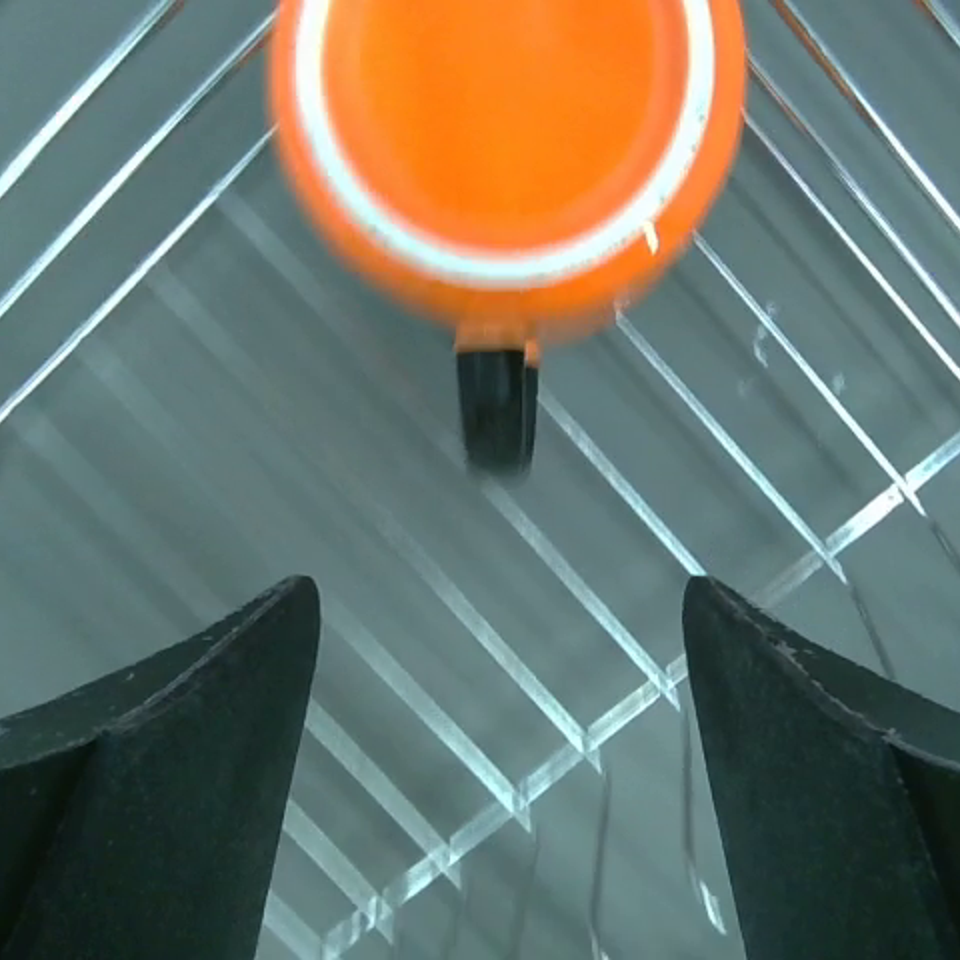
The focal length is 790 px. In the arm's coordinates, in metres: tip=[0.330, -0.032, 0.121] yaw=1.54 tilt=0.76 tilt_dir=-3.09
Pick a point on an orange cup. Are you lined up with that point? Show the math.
Orange cup: at (509, 161)
Where the gripper would land if it went straight down: (530, 509)
Gap right in the picture ≈ 0.002 m
Gap up in the picture ≈ 0.077 m
Picture right, in the arm's axes = (cos(yaw), sin(yaw)) = (cos(1.54), sin(1.54)) = (0.031, 1.000)
Picture up, in the arm's axes = (-sin(yaw), cos(yaw)) = (-1.000, 0.031)
Move = gap right × picture right + gap up × picture up = 0.002 × (0.031, 1.000) + 0.077 × (-1.000, 0.031) = (-0.077, 0.004) m
New position = tip + move = (0.330, -0.032) + (-0.077, 0.004) = (0.253, -0.028) m
Length of the move = √((-0.077)² + 0.004²) = 0.077 m
Lined up (within 0.02 m)? 0.077 ≥ 0.02, so no
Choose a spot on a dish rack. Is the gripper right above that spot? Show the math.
Dish rack: at (865, 419)
Where the gripper would land if it went straight down: (530, 509)
Gap right in the picture ≈ 0.106 m
Gap up in the picture ≈ 0.030 m
Picture right, in the arm's axes = (cos(yaw), sin(yaw)) = (cos(1.54), sin(1.54)) = (0.031, 1.000)
Picture up, in the arm's axes = (-sin(yaw), cos(yaw)) = (-1.000, 0.031)
Move = gap right × picture right + gap up × picture up = 0.106 × (0.031, 1.000) + 0.030 × (-1.000, 0.031) = (-0.027, 0.107) m
New position = tip + move = (0.330, -0.032) + (-0.027, 0.107) = (0.303, 0.075) m
Length of the move = √((-0.027)² + 0.107²) = 0.110 m
Lined up (within 0.02 m)? 0.110 ≥ 0.02, so no
